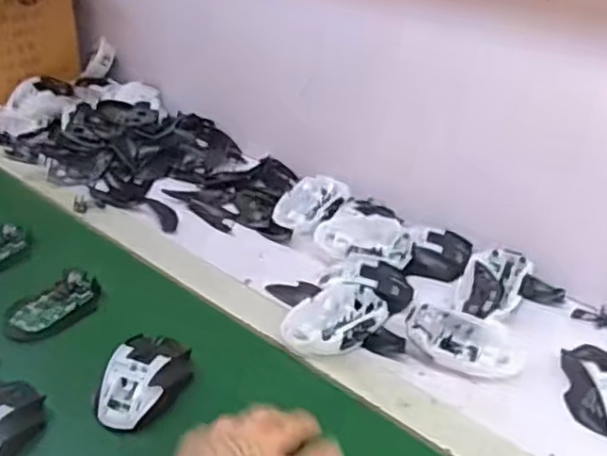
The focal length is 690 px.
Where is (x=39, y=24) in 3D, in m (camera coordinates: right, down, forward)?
(-0.447, -0.340, 1.179)

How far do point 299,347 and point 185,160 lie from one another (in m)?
0.46

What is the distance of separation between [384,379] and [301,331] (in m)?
0.10

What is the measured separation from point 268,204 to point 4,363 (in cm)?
42.5

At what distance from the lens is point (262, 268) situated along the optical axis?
846 mm

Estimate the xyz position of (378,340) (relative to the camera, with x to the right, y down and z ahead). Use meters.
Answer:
(0.078, 0.119, 0.727)

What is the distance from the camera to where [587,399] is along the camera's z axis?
660mm

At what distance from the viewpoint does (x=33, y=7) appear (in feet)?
3.78

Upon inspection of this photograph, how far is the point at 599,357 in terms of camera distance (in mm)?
699

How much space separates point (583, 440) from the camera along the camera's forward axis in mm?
637

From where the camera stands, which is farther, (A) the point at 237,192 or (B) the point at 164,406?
(A) the point at 237,192

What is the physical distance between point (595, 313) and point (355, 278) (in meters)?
0.27

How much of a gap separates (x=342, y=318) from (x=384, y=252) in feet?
0.46

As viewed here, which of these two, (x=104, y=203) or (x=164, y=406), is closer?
(x=164, y=406)

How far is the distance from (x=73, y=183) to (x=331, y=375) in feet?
1.73

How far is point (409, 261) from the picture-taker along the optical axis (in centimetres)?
83.4

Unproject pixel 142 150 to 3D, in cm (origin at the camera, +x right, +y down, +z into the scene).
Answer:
(-24.6, -11.6, 105.6)

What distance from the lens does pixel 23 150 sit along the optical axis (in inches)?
42.95

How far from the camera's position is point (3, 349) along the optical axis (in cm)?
69.2

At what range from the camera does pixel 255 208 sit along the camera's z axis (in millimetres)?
962
